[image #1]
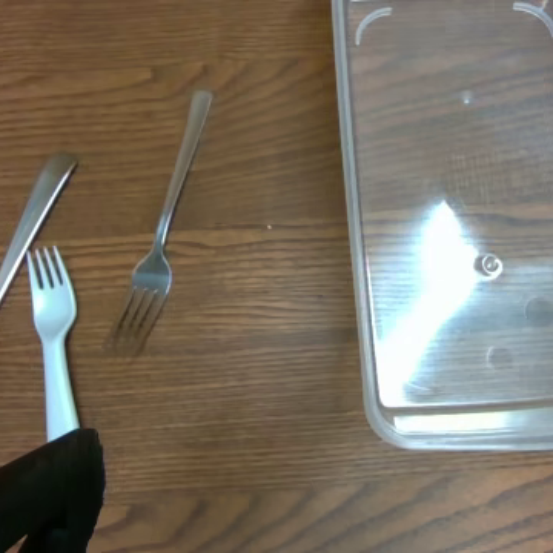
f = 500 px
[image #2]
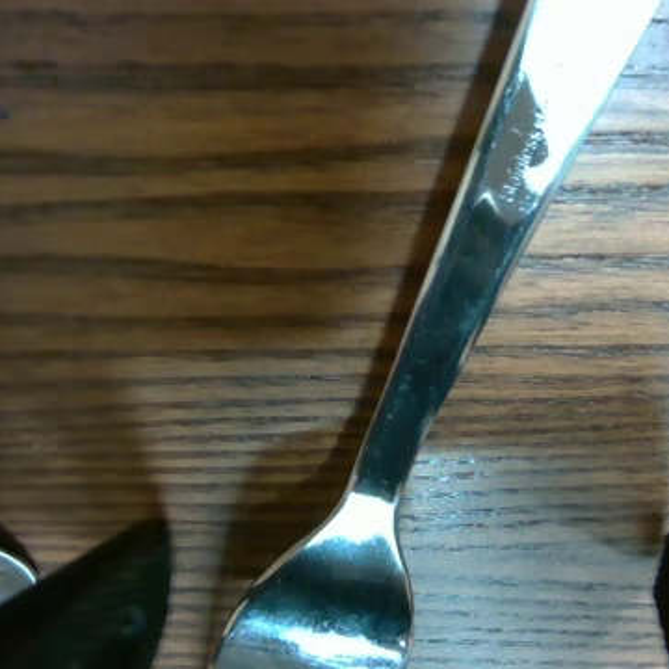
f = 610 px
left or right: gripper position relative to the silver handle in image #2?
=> left
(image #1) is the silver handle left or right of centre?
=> left
